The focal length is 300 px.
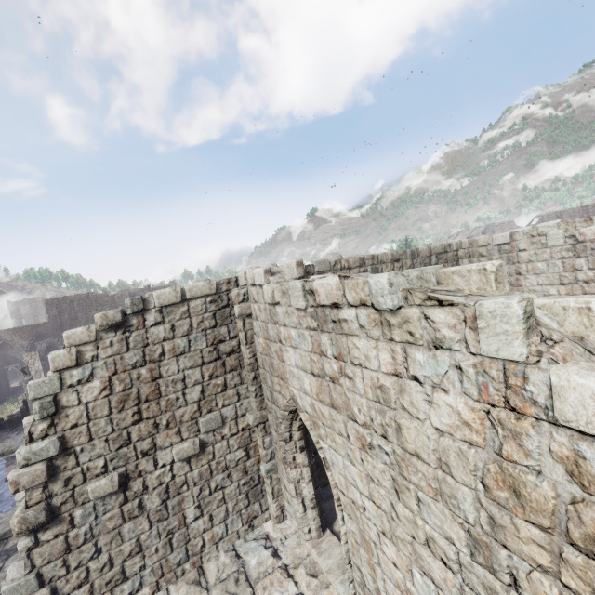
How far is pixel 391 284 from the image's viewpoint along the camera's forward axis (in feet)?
10.1

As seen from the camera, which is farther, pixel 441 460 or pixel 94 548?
pixel 94 548

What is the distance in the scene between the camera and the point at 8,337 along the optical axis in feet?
143

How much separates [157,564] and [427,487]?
24.1 ft

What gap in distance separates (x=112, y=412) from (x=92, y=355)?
1343 mm

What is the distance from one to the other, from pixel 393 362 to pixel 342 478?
9.45 ft

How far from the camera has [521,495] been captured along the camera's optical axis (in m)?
2.33

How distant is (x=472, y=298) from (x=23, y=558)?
378 inches

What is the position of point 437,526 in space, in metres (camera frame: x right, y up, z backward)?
(1.53, -2.51, -3.26)

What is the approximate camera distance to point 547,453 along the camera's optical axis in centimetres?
214

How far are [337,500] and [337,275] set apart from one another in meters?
4.16

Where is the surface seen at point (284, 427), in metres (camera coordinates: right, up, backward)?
(-0.29, -2.95, -6.76)

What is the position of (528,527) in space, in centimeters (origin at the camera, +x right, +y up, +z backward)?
(181, -180, -233)

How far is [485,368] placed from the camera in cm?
245

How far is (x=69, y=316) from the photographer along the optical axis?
47656 mm

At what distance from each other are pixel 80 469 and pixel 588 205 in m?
54.7

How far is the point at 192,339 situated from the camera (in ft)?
24.0

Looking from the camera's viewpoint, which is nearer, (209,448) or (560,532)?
(560,532)

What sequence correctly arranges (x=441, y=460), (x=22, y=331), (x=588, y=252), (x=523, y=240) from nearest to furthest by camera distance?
(x=441, y=460) → (x=588, y=252) → (x=523, y=240) → (x=22, y=331)

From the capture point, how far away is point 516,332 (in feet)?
7.01

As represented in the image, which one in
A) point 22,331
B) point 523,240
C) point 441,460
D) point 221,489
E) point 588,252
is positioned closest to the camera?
point 441,460

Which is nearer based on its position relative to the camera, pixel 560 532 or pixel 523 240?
pixel 560 532

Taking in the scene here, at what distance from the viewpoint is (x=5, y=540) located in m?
9.61
